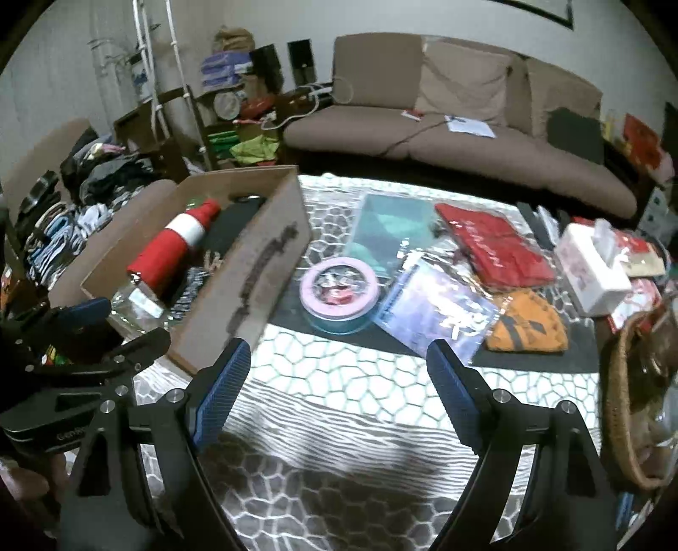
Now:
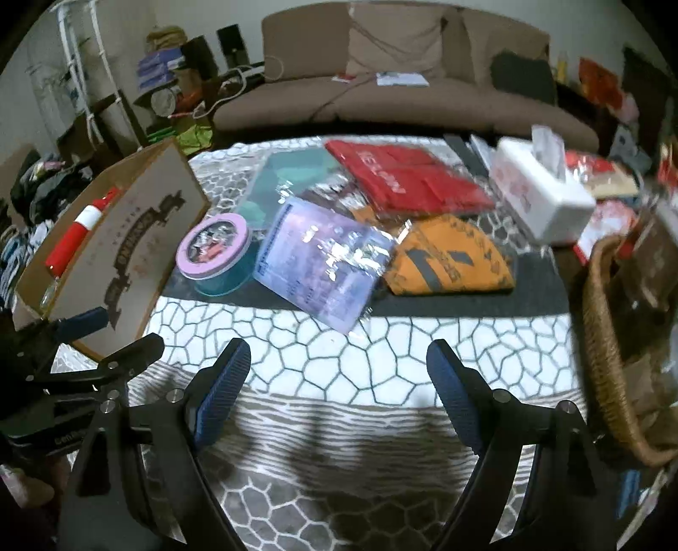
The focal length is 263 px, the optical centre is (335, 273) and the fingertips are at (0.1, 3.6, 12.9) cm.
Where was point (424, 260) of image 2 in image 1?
[512, 325]
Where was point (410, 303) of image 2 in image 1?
[499, 357]
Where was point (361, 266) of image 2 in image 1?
[474, 328]
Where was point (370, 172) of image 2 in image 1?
[476, 243]
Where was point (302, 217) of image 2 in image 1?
[427, 279]
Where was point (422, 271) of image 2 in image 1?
[511, 335]
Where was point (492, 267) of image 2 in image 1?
[556, 336]
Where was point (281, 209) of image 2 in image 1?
[406, 266]
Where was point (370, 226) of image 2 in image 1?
[480, 295]
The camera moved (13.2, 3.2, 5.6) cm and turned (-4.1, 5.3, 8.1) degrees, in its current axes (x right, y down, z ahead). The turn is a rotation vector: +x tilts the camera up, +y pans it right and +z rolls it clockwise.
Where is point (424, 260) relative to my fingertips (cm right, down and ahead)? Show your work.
Same point in image 1: (512, 325)
Lens distortion: too large to triangulate
Depth ≈ 27.1 cm
Right of the camera ≈ 9.5 cm
Down from the camera ≈ -1.5 cm
From the fingertips = (right, down, depth) - fingertips = (9.5, -1.5, 27.1) - (0.1, 3.6, 12.9) = (9.4, -5.1, 14.2) cm
Between the fingers? no
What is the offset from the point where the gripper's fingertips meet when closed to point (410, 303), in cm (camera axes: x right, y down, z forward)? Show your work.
Same point in image 1: (499, 357)
Lens distortion: too large to triangulate
Depth ≈ 27.3 cm
Right of the camera ≈ 8.1 cm
Down from the camera ≈ 3.2 cm
From the fingertips = (right, down, depth) - fingertips = (8.1, 3.2, 27.3) - (0.1, 3.6, 12.9) = (8.0, -0.4, 14.4) cm
Between the fingers? no
